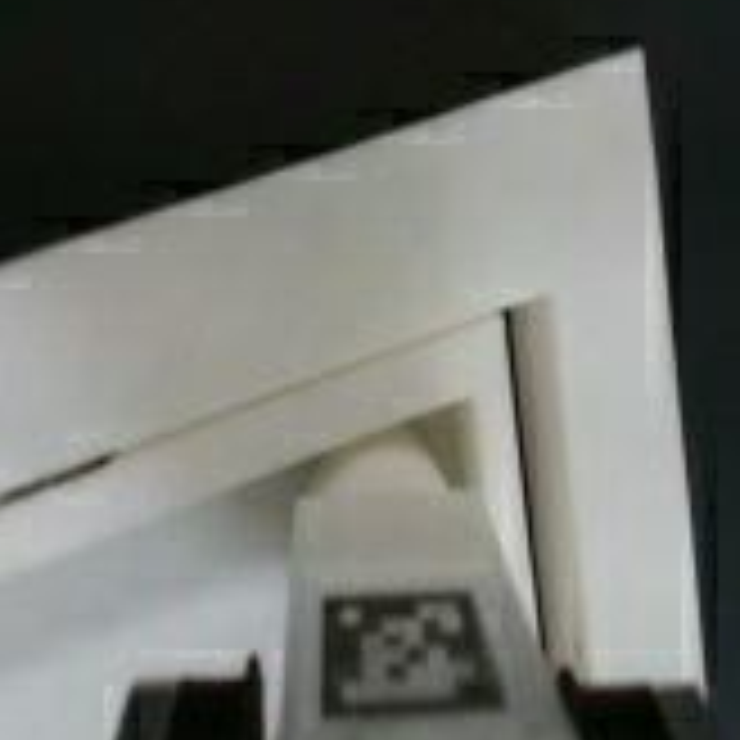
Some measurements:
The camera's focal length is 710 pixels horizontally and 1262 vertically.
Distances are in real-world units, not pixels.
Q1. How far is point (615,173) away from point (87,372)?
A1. 88 mm

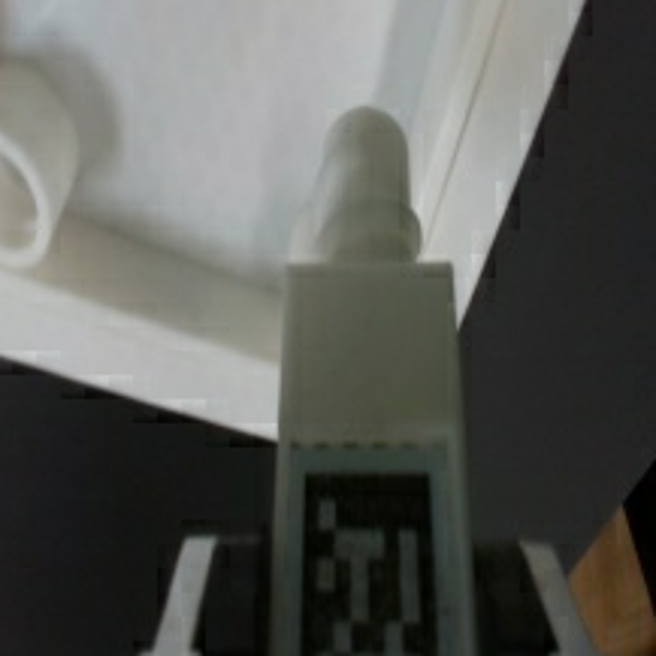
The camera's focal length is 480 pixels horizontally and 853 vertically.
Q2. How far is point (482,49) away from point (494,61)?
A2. 4 mm

